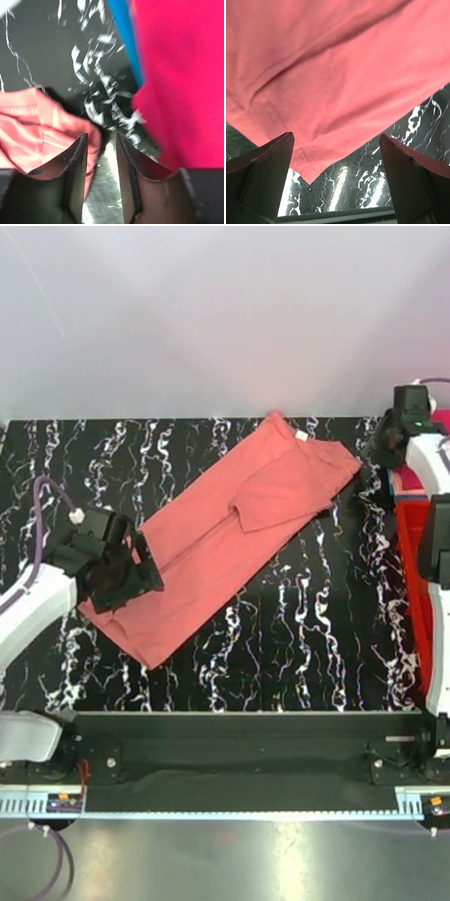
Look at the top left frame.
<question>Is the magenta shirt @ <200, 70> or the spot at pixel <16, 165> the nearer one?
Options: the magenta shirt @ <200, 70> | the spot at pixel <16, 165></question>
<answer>the magenta shirt @ <200, 70></answer>
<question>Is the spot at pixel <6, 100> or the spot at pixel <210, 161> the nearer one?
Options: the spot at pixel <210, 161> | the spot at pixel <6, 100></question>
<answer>the spot at pixel <210, 161></answer>
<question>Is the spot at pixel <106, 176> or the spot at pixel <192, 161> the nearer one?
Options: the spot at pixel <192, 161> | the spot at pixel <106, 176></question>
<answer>the spot at pixel <192, 161></answer>
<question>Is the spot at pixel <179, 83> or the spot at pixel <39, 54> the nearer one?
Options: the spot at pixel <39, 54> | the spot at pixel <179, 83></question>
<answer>the spot at pixel <179, 83></answer>
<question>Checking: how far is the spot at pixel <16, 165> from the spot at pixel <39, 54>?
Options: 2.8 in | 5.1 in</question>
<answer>5.1 in</answer>
